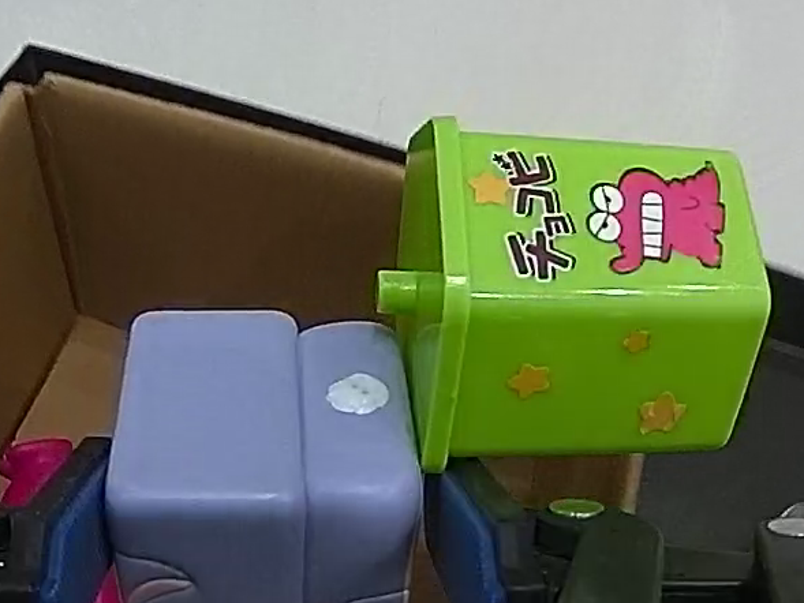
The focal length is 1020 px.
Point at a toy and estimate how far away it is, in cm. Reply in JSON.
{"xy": [576, 298], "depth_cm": 11.3}
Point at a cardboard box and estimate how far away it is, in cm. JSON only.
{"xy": [83, 206], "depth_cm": 25.5}
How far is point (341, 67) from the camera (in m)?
0.380
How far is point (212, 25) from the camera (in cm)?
39.0
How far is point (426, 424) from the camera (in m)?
0.121
